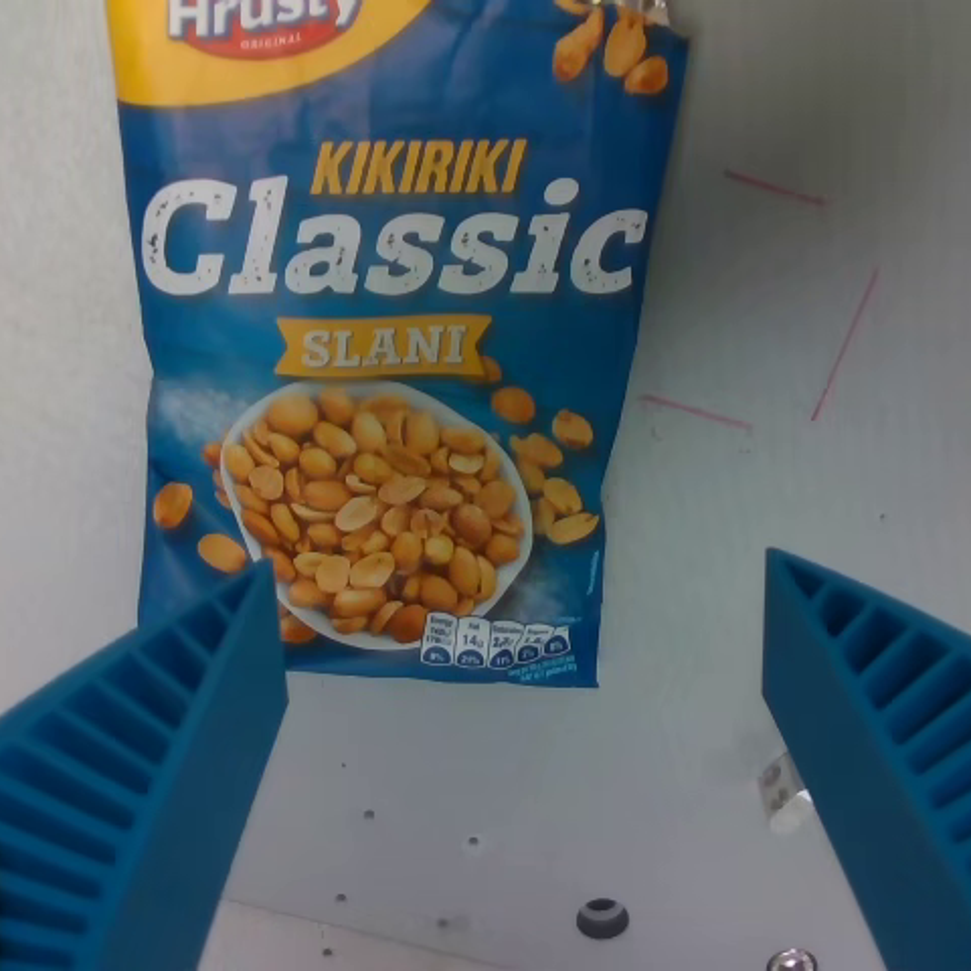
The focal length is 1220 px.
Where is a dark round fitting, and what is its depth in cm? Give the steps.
Position in the image: (605, 919)
Edge pixels: (577, 919), (628, 919)
Size in pixels = 628 - 577 = 51 px
Actual size ≈ 1.9 cm
Distance = focal length · actual size / size in pixels = 1220 · 1.9 / 51 = 45.5 cm
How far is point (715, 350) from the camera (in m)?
0.358
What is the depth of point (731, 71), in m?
0.322
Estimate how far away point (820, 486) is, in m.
0.378
